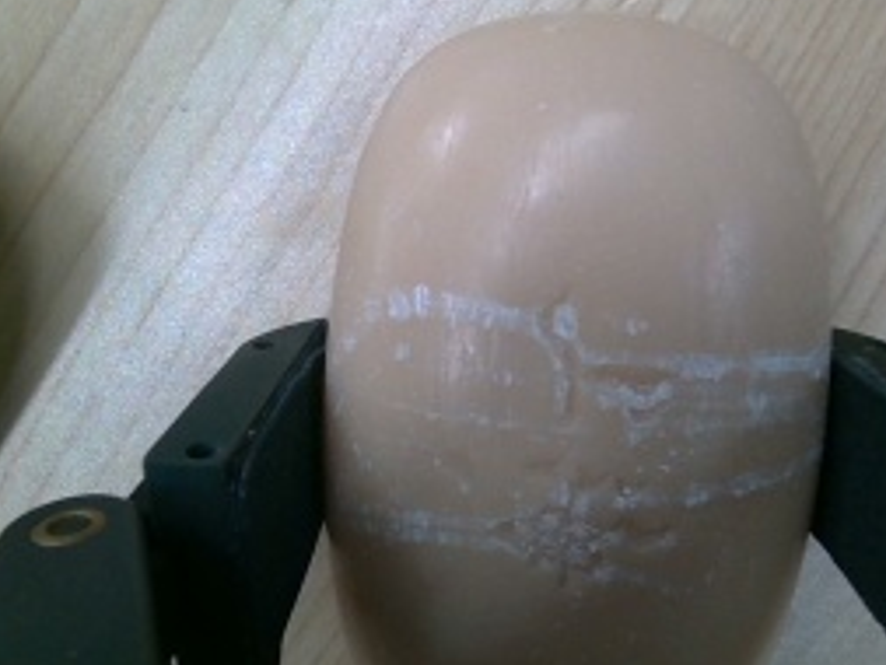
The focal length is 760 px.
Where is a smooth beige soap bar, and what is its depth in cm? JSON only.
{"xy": [583, 260], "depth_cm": 6.7}
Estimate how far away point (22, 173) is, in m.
0.101
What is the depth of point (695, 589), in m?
0.073
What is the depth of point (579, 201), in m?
0.068
